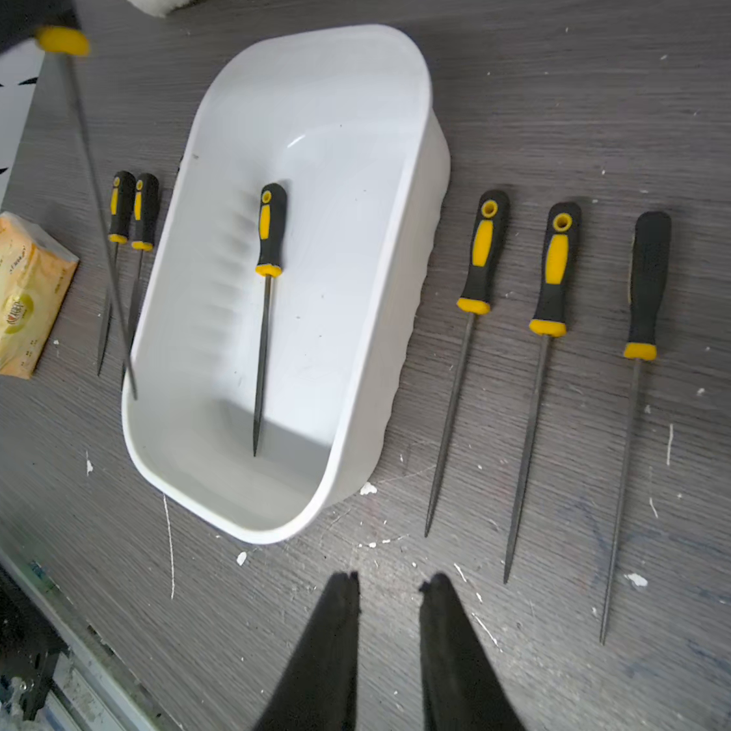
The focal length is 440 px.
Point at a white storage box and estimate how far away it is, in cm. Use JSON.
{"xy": [420, 78], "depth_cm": 20.0}
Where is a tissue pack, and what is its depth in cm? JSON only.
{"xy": [15, 296], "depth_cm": 40.3}
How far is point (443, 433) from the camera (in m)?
0.238
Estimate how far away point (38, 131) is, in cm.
53.8
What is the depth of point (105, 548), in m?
0.362
